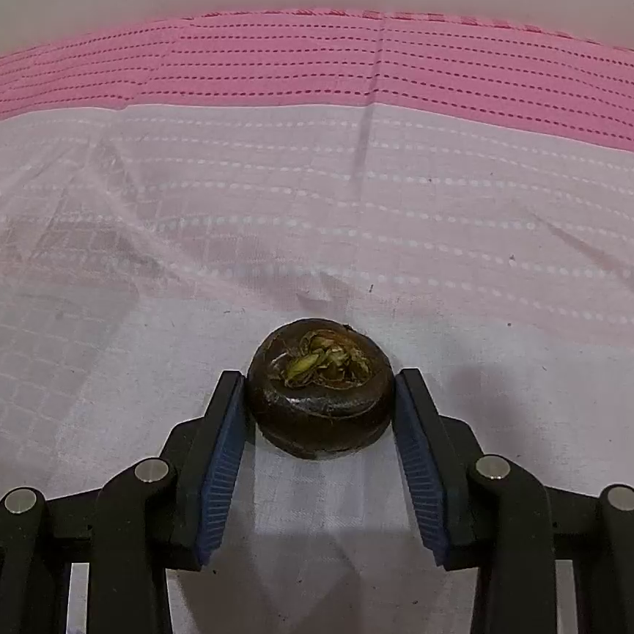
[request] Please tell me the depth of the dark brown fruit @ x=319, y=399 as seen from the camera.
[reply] 10.4 cm
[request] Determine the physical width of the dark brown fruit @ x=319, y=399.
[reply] 3.6 cm
